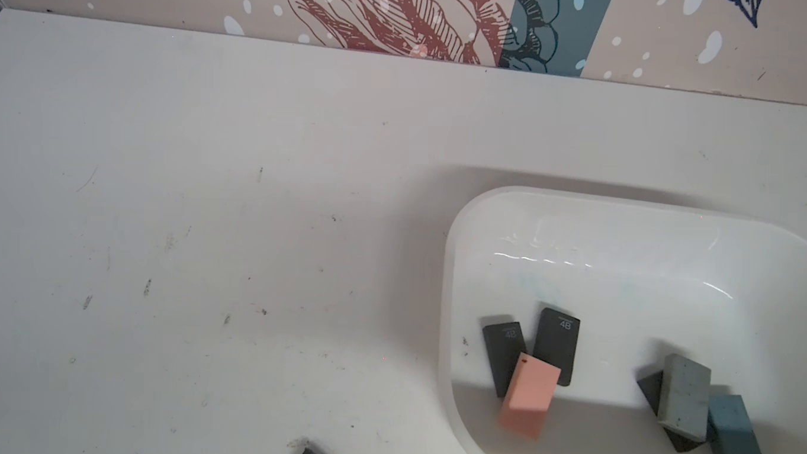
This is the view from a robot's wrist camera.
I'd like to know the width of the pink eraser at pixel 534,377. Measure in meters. 0.027
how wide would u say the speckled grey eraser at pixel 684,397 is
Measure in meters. 0.030
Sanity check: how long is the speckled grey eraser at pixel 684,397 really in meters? 0.046
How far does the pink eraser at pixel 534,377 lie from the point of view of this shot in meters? 0.247
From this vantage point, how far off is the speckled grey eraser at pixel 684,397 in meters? 0.249
